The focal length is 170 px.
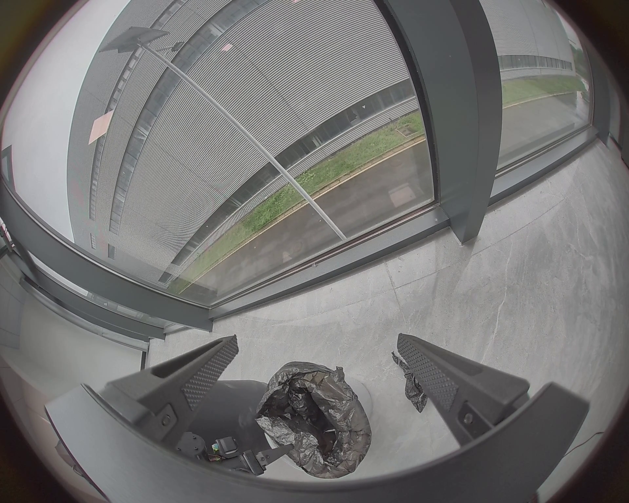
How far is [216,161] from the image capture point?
0.332 metres

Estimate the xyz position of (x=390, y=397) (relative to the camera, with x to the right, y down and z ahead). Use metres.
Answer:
(0.220, 0.418, 0.374)

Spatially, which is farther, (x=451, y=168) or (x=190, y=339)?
(x=190, y=339)

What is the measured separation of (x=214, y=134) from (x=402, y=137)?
427 millimetres

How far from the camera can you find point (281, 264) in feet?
2.296

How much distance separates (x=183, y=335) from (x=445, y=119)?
2083mm

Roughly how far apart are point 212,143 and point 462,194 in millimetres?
591

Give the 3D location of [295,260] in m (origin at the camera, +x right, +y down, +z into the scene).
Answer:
(-0.076, 0.032, 0.692)

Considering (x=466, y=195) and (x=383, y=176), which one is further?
(x=383, y=176)

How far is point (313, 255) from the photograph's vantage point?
0.681m

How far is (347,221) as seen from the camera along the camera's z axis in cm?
54.7

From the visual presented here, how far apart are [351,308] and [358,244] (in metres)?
0.229

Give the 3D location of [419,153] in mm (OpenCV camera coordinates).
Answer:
(276, -260, 362)

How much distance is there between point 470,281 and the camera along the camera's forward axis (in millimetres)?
384

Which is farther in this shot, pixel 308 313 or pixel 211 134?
pixel 308 313

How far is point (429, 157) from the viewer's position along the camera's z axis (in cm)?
36.4

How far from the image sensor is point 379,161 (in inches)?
15.14

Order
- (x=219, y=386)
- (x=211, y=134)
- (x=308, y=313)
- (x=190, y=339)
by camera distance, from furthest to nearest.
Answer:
(x=190, y=339) > (x=308, y=313) > (x=219, y=386) > (x=211, y=134)

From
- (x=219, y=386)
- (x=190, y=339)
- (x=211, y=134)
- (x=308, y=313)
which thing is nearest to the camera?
(x=211, y=134)

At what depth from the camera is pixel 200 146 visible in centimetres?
29.5

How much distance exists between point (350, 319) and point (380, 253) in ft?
0.817

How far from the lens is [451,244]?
0.454 m

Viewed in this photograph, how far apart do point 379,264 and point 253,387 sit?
0.622 metres
